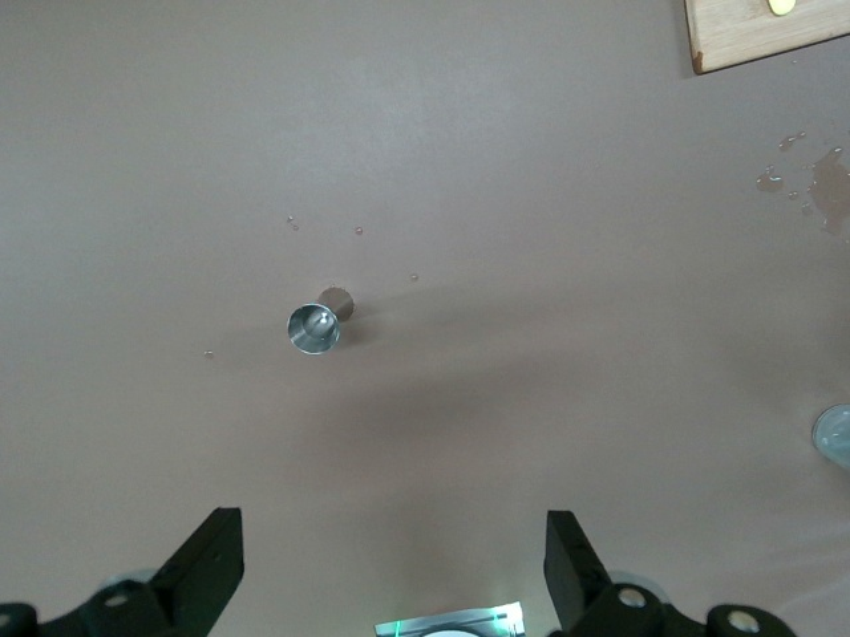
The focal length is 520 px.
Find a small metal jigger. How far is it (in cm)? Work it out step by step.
Location: (314, 324)
Edges: (306, 304), (339, 336)
Span in pixels = √((339 - 306)² + (336 - 304)²) = 46 px
Physical span ≈ 4.4 cm
Depth = focal length · physical span / span in pixels = 520 · 4.4 / 46 = 49.7 cm
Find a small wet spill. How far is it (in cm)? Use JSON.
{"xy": [768, 182], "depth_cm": 55.5}
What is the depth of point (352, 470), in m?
0.633
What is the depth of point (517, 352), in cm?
59.9
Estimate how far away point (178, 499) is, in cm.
64.1
